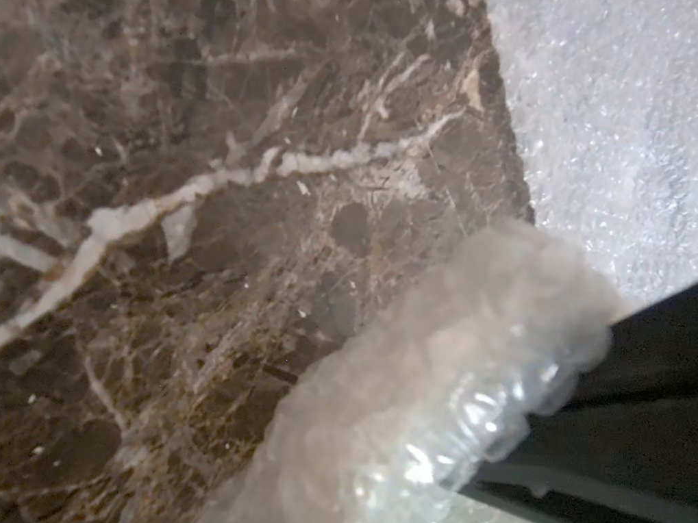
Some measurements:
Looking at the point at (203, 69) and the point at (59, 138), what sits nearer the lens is the point at (59, 138).
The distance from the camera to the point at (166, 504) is 10.0 cm.
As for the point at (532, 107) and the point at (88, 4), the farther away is the point at (532, 107).
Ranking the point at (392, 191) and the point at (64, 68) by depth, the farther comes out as the point at (392, 191).
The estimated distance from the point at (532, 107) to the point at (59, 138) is 19.4 cm.
